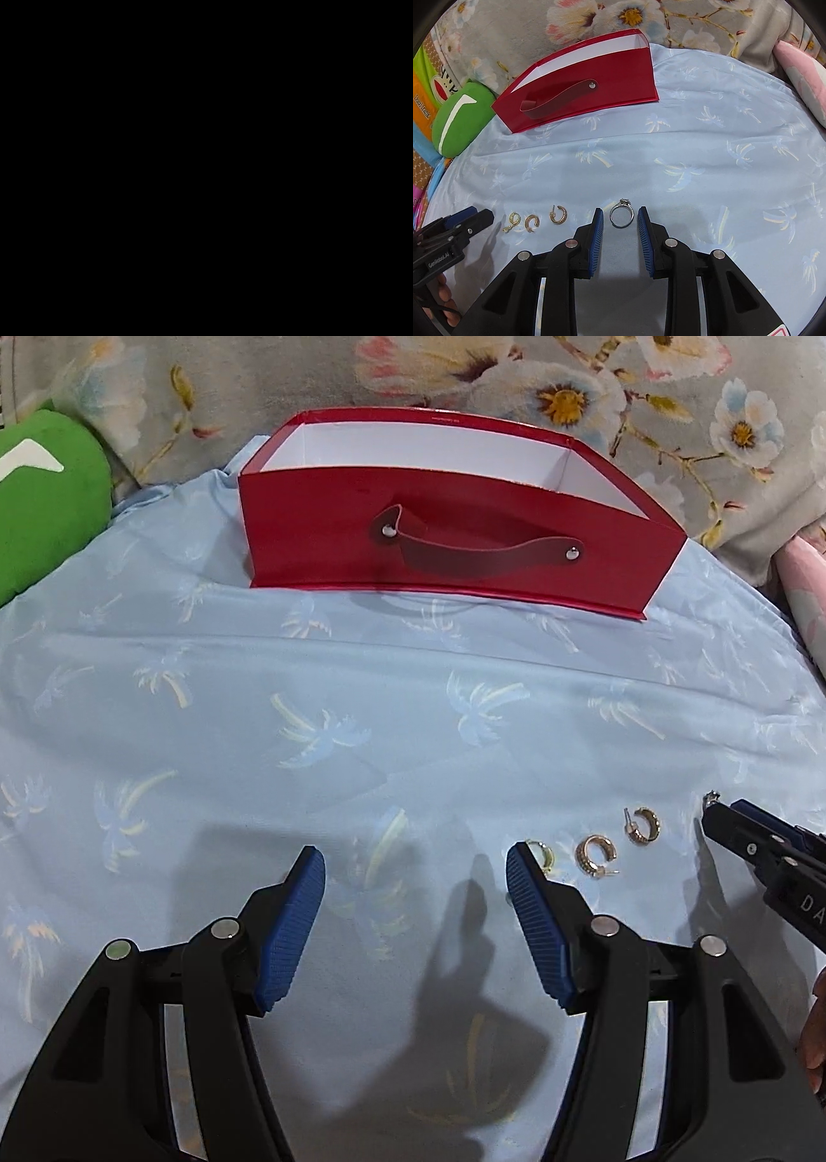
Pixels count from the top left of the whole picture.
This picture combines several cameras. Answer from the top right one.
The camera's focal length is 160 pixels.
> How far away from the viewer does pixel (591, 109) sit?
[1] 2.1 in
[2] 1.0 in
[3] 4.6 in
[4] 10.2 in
[4]
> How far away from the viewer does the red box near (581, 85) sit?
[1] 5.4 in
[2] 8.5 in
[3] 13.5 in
[2]
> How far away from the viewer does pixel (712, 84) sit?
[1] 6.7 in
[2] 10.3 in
[2]
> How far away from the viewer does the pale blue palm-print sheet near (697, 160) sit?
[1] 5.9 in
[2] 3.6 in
[1]
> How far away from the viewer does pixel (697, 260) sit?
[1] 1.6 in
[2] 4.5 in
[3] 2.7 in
[3]
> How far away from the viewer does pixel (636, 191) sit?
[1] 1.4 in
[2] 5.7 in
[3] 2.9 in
[2]
